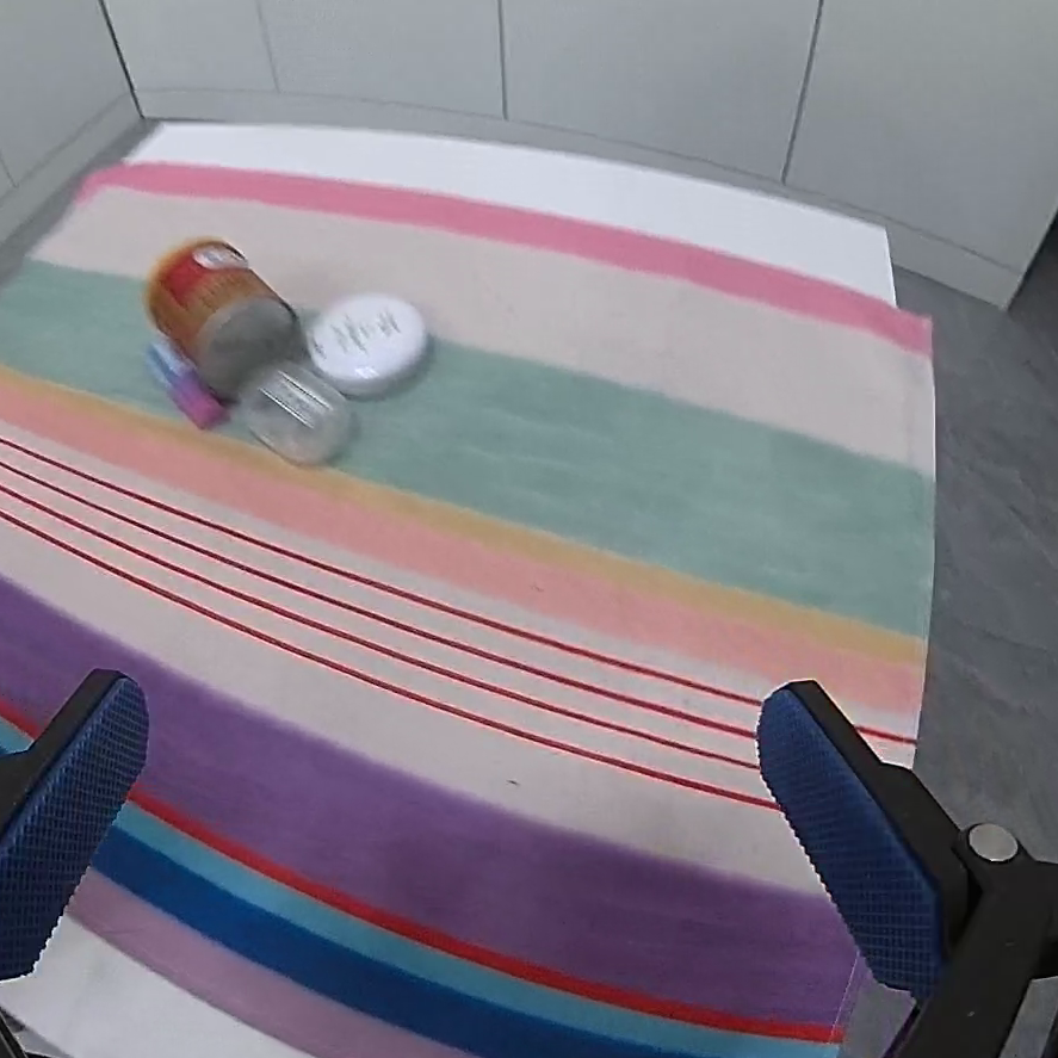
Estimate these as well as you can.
Exceeds 2.5cm in width: the white round lidded jar at pixel <371, 342>? Write 1 for yes and 0 for no. 1
Depth check: which is nearer the camera, the white round lidded jar at pixel <371, 342> or the striped cloth at pixel <446, 674>? striped cloth
Let me check the distance from the white round lidded jar at pixel <371, 342> to the striped cloth at pixel <446, 674>. Use cm. Round it. Just the number. 16
